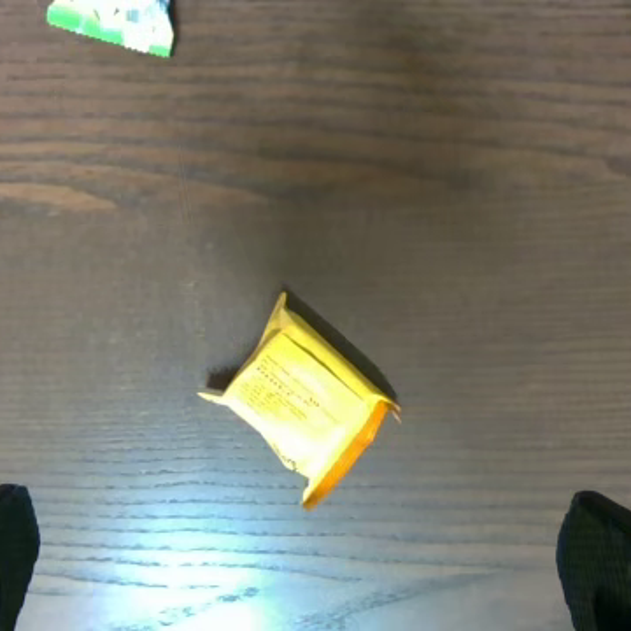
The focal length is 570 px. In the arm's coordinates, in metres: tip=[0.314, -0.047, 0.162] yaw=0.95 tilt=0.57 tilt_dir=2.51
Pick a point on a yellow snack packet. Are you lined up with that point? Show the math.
Yellow snack packet: pixel (305, 402)
Where the gripper would land: (287, 434)
Offset right in the picture ~ 0.007 m
Offset up in the picture ~ 0.014 m
Picture right, in the arm's axes = (cos(yaw), sin(yaw)) = (cos(0.95), sin(0.95)) = (0.582, 0.813)
Picture up, in the arm's axes = (-sin(yaw), cos(yaw)) = (-0.813, 0.582)
Move = offset right * picture right + offset up * picture up = 0.007 * (0.582, 0.813) + 0.014 * (-0.813, 0.582) = (-0.007, 0.014) m
New position = tip + move = (0.314, -0.047) + (-0.007, 0.014) = (0.307, -0.033) m
Length of the move = sqrt((-0.007)**2 + 0.014**2) = 0.016 m
Lined up (within 0.02 m)? 0.016 < 0.02, so yes
